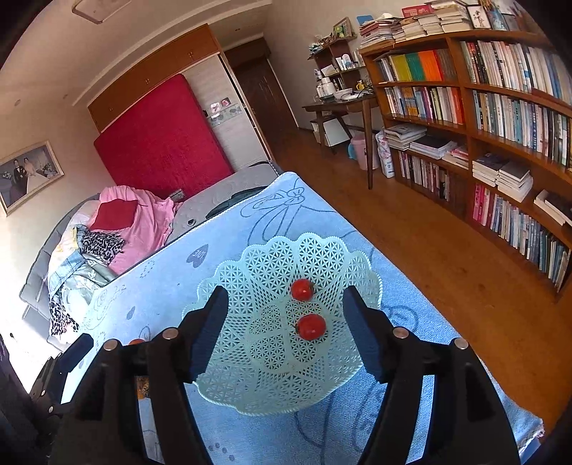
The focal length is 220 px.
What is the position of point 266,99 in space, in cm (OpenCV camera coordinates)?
(-42.1, -332.1, 469.3)

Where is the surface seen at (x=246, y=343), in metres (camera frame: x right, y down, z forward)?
(-0.044, 0.130, 0.236)

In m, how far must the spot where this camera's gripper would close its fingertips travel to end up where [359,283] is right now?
0.12

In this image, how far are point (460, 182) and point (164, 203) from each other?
254.5cm

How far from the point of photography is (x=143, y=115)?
2356mm

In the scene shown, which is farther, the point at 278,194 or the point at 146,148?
the point at 146,148

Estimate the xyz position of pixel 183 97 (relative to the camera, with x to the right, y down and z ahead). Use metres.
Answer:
(-1.365, -1.873, 2.361)

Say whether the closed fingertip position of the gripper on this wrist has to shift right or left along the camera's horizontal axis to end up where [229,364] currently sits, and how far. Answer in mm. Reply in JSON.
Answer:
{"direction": "left", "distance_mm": 60}

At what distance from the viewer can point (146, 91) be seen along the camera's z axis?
2.36 m

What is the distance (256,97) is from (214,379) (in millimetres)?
5683

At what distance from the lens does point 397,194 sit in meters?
1.54

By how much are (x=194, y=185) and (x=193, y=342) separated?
10.595ft

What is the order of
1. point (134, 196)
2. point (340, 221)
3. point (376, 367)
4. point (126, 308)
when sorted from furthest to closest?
point (134, 196), point (126, 308), point (340, 221), point (376, 367)

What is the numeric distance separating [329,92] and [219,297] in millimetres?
2296

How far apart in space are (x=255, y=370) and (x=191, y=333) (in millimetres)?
163

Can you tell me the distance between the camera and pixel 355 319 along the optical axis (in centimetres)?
9.5

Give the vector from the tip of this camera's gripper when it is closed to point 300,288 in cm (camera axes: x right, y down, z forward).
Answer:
(1.9, 2.8, 12.7)

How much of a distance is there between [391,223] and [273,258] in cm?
127.0

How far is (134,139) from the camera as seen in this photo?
2484mm

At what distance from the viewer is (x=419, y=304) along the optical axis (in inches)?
7.68

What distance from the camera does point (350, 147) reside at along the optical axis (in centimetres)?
231.9

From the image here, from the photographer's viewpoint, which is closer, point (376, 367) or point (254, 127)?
point (376, 367)

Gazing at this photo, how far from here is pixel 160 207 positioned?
1.97m

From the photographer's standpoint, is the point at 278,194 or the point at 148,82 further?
the point at 148,82

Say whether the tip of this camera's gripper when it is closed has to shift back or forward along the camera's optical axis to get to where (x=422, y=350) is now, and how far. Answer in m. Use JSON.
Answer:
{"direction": "back", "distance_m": 0.067}

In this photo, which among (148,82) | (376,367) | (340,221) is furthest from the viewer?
(148,82)

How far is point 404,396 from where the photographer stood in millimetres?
44
